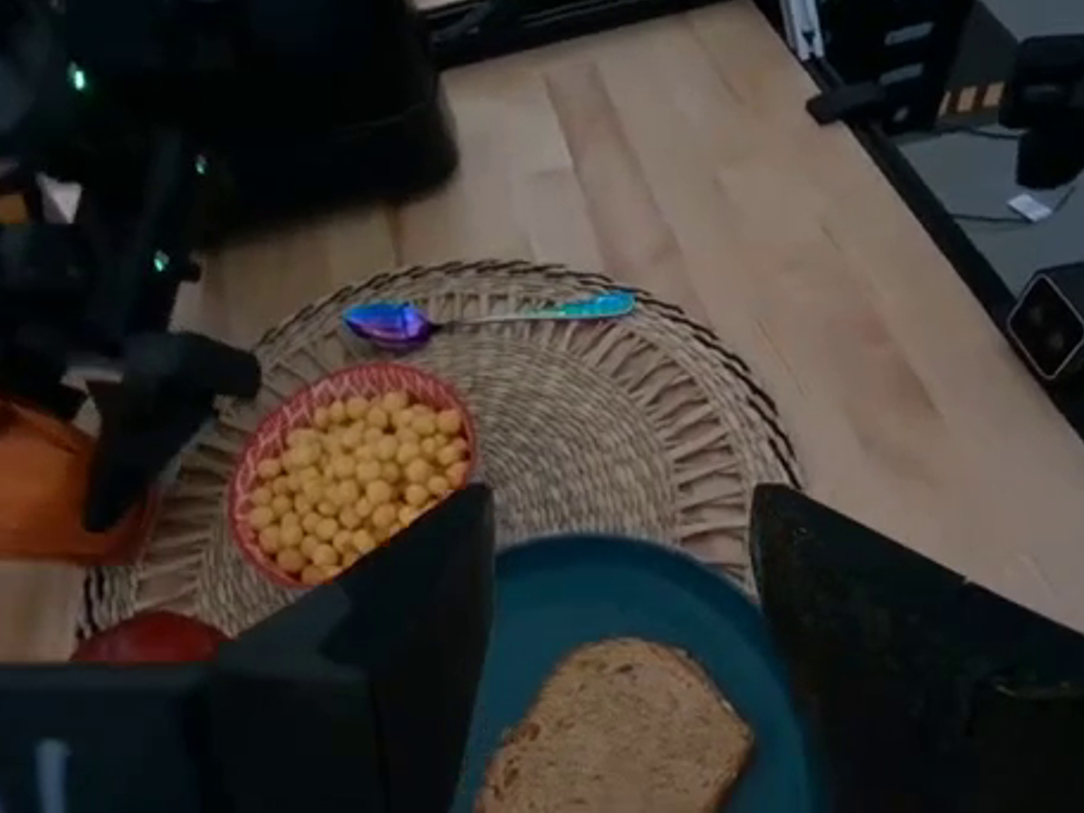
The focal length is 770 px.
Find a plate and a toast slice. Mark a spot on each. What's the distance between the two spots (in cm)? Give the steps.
Plate: at (590, 588), depth ≈ 35.7 cm
Toast slice: at (626, 742), depth ≈ 31.2 cm
Difference in the image plane ≈ 5.3 cm
Depth difference = 35.7 - 31.2 = 4.5 cm
Straight-line distance = √(difference in the image plane² + depth difference²) = √(5.3² + 4.5²) = 7.0 cm
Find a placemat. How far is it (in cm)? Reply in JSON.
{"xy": [633, 440], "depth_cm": 41.7}
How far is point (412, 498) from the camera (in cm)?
35.0
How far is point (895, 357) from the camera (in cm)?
43.1
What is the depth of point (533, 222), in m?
0.536
